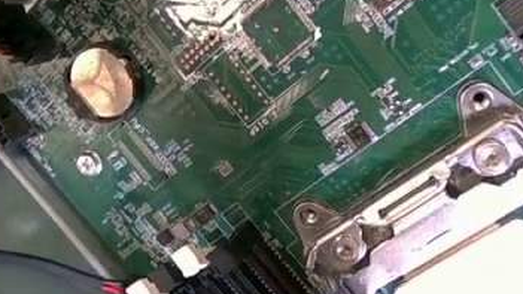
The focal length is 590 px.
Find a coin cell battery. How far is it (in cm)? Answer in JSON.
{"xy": [105, 81], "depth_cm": 16.6}
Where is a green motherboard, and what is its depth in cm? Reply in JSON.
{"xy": [306, 49], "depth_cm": 15.4}
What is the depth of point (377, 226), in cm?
16.0
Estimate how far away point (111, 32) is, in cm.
16.6
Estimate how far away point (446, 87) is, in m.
0.148
